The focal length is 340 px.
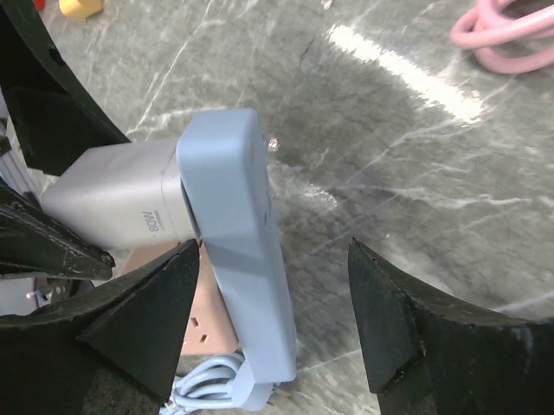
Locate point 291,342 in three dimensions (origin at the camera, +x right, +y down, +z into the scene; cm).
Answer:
(0.5, 8.0, 19.8)

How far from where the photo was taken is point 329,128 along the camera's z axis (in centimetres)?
22.7

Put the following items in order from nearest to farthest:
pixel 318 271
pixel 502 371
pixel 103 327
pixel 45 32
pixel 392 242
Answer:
1. pixel 502 371
2. pixel 103 327
3. pixel 45 32
4. pixel 392 242
5. pixel 318 271

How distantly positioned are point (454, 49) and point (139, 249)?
0.190 meters

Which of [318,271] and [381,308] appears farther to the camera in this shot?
[318,271]

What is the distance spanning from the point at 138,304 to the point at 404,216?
16.0 centimetres

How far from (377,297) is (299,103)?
0.173 meters

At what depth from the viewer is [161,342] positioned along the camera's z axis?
10.5 centimetres

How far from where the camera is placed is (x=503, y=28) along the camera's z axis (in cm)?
13.8

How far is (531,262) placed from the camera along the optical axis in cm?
16.8

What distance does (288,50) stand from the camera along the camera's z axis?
240 millimetres

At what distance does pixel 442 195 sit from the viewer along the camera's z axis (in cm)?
18.9

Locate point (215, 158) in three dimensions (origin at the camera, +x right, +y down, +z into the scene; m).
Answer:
(-0.025, -0.017, 0.123)

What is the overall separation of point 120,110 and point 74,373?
366 millimetres

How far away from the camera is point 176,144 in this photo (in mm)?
158

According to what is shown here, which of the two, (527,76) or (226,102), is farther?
(226,102)

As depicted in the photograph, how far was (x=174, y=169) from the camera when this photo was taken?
0.137m
